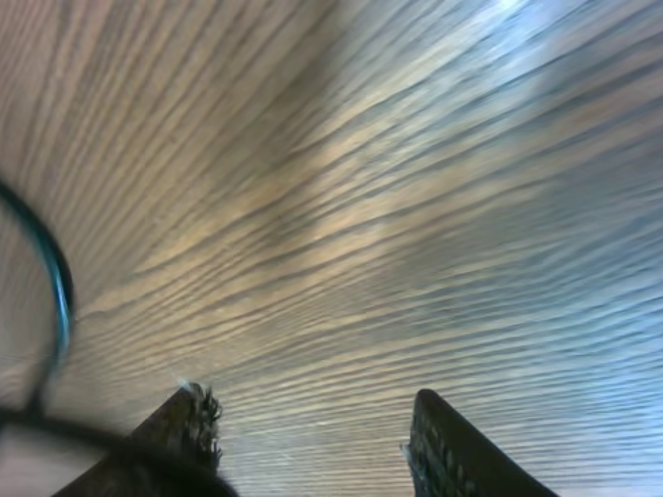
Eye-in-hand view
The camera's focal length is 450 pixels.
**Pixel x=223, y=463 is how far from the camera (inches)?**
11.2

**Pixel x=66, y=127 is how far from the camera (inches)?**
9.3

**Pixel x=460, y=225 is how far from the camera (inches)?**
6.1

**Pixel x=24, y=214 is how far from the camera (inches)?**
11.4

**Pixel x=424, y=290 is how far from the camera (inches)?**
6.7

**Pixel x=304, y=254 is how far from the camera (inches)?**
7.5

